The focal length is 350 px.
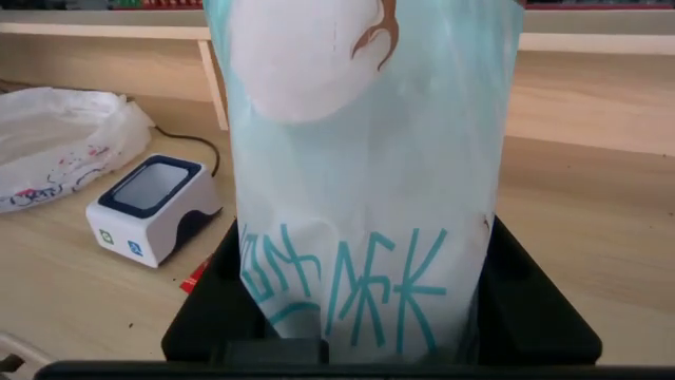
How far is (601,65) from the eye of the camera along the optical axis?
17.15 inches

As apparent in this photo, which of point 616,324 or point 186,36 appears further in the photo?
point 186,36

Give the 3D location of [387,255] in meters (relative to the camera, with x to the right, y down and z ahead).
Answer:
(0.010, 0.014, 0.071)

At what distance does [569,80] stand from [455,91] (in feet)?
1.66

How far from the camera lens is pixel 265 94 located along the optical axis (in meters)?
0.07

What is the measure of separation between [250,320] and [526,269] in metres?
0.07

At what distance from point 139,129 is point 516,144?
0.60m

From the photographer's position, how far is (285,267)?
2.91 inches

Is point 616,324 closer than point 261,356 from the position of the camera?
No

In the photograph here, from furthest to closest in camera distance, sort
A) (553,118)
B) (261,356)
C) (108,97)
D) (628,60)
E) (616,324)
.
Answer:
(108,97) → (553,118) → (628,60) → (616,324) → (261,356)

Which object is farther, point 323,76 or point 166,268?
point 166,268

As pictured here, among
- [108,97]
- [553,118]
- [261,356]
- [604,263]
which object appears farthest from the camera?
[108,97]

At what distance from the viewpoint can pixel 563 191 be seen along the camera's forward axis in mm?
430

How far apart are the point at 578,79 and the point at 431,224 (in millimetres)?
513

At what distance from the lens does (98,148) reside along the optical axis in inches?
20.04

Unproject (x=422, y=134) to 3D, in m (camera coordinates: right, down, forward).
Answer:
(0.017, -0.011, 0.067)

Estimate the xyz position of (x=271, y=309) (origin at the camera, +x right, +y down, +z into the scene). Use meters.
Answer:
(-0.014, 0.027, 0.077)

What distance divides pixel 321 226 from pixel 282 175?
0.01 metres

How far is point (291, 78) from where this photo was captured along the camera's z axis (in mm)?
65

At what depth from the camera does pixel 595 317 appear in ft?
0.97

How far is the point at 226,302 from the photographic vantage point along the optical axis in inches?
3.02

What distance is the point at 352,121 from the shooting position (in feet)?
0.22

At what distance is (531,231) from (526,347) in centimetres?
36.3
